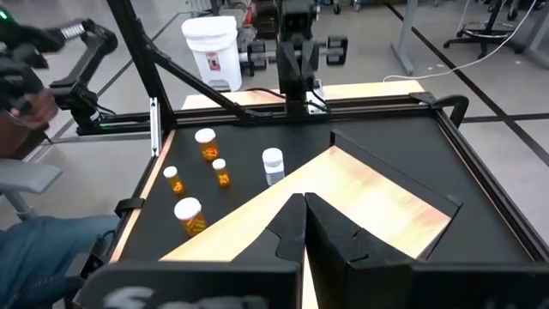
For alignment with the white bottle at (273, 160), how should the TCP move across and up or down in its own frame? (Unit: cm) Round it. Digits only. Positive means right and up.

[-2, -14]

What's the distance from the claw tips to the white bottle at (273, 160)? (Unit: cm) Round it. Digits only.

43

